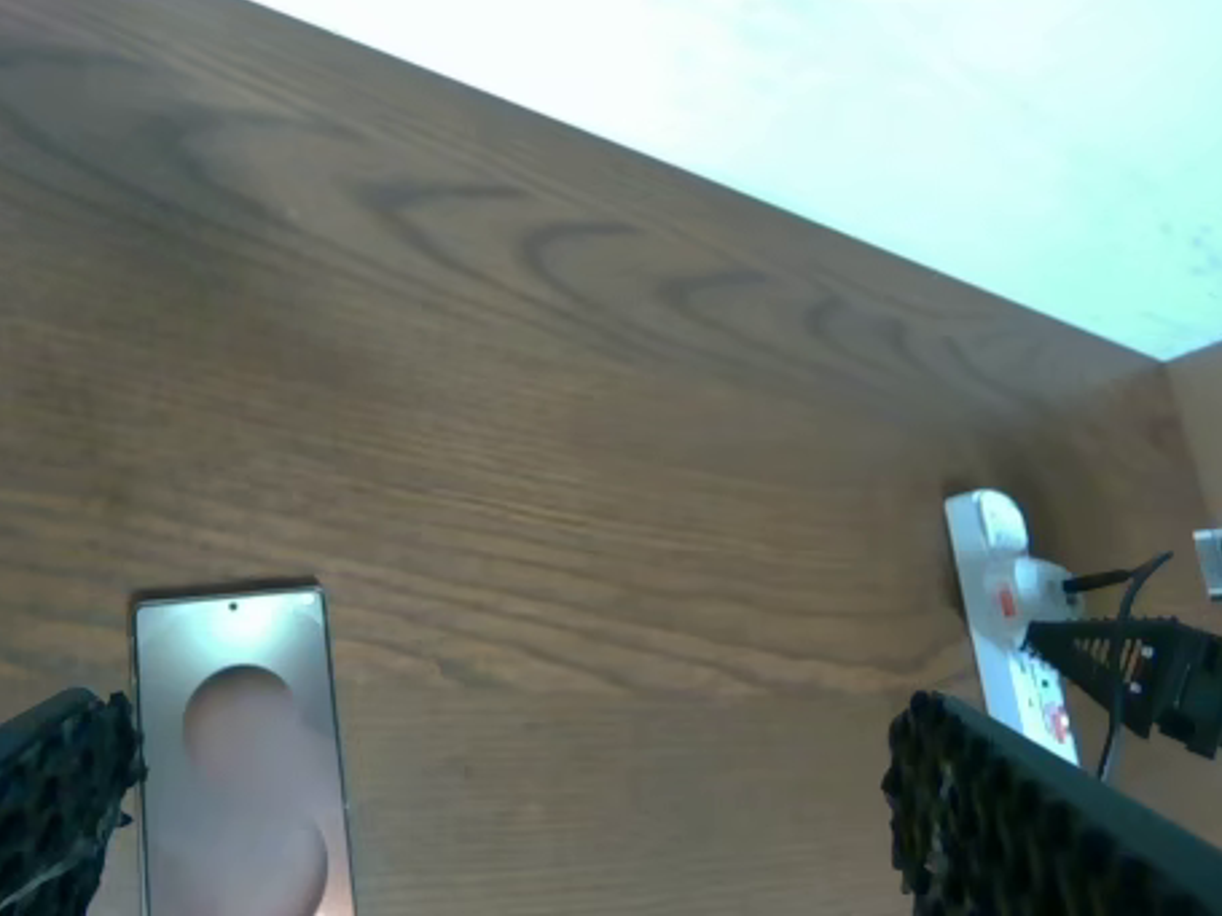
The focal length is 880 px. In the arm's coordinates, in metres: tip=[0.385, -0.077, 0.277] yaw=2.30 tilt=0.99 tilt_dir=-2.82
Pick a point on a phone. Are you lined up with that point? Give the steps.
Phone: at (243, 807)
Where the gripper would land if lowered vertically: (111, 791)
Error right in the image ≈ 0.047 m
Error up in the image ≈ -0.004 m
Image right, in the arm's axes = (cos(yaw), sin(yaw)) = (cos(2.30), sin(2.30)) = (-0.666, 0.746)
Image up, in the arm's axes = (-sin(yaw), cos(yaw)) = (-0.746, -0.666)
Move = error right × image right + error up × image up = 0.047 × (-0.666, 0.746) + (-0.004) × (-0.746, -0.666) = (-0.028, 0.038) m
New position = tip + move = (0.385, -0.077) + (-0.028, 0.038) = (0.357, -0.039) m
Distance to move = √((-0.028)² + 0.038²) = 0.047 m
Lined up (within 0.02 m)? 0.047 ≥ 0.02, so no
